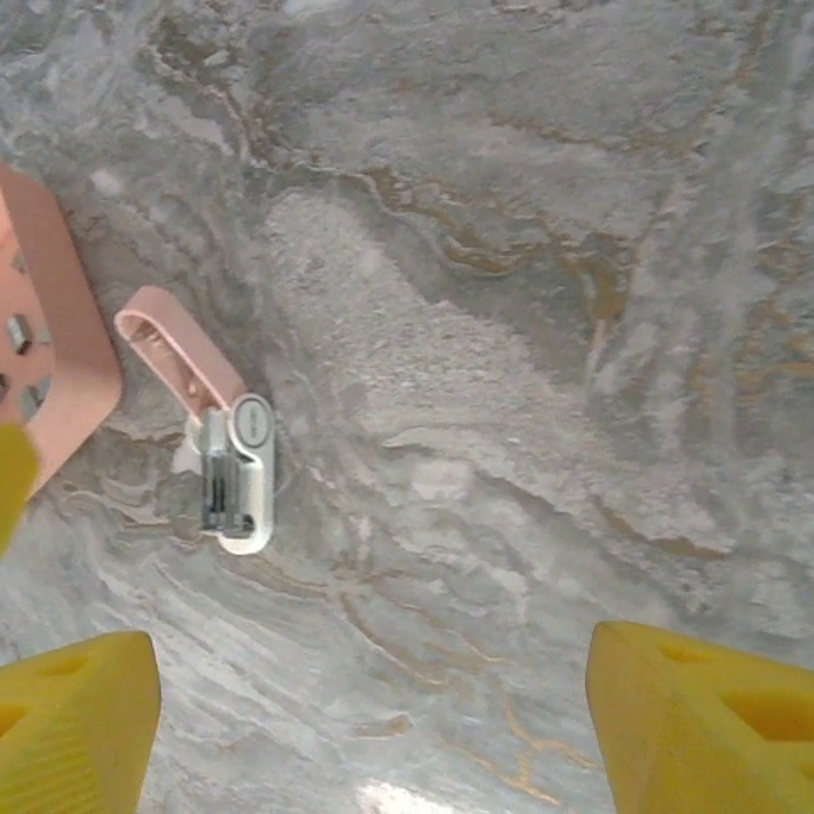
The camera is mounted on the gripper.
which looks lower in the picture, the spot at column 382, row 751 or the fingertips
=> the spot at column 382, row 751
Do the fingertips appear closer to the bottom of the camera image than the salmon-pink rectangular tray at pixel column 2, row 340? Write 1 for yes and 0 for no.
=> 1
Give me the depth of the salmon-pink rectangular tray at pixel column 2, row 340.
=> about 415 mm
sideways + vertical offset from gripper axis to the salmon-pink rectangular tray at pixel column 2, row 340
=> 228 mm left and 66 mm down
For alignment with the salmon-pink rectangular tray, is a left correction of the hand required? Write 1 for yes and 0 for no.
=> 1
